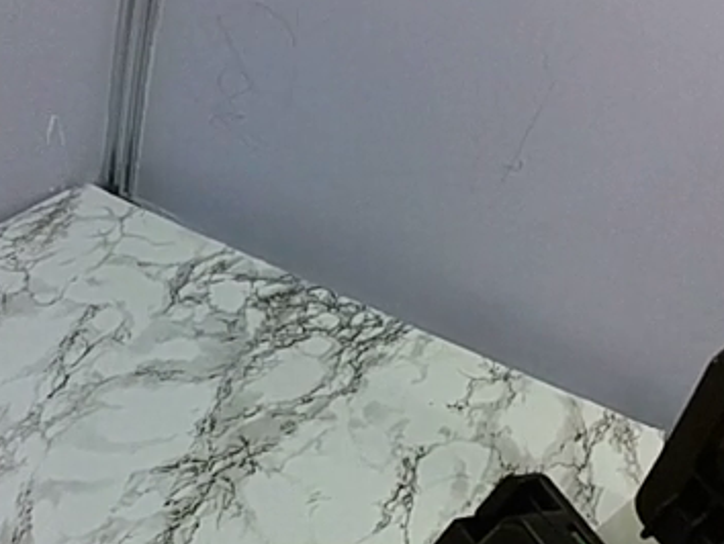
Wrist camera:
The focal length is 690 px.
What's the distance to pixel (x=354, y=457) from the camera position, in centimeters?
approximately 51.7 centimeters
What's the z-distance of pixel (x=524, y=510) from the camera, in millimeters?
approximately 171 millimeters
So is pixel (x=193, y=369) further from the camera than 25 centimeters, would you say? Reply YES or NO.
YES
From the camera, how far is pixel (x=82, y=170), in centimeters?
approximately 77.7 centimeters
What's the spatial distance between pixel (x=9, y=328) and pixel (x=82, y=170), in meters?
approximately 0.291 meters
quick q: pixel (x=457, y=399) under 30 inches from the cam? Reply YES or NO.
YES
